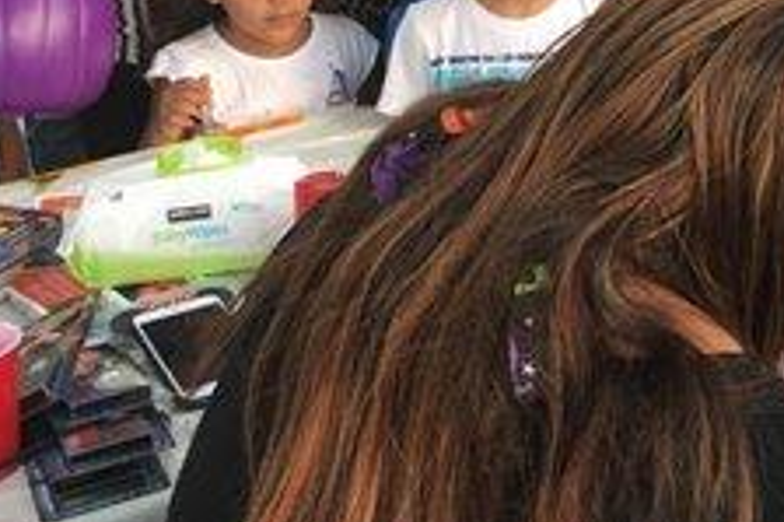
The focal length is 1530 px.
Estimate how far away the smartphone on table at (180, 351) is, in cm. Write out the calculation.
Edges: (182, 298), (183, 410)
Real span ≈ 13.1 cm
Span in the image = √((183 - 182)² + (410 - 298)²) = 112 px
Distance from the camera = focal length × real span / span in the image = 1530 × 13.1 / 112 = 179.0 cm
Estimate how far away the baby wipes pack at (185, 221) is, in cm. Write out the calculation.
Edges: (60, 252), (295, 198)
Real span ≈ 31.7 cm
Span in the image = √((295 - 60)² + (252 - 198)²) = 241 px
Distance from the camera = focal length × real span / span in the image = 1530 × 31.7 / 241 = 201.2 cm
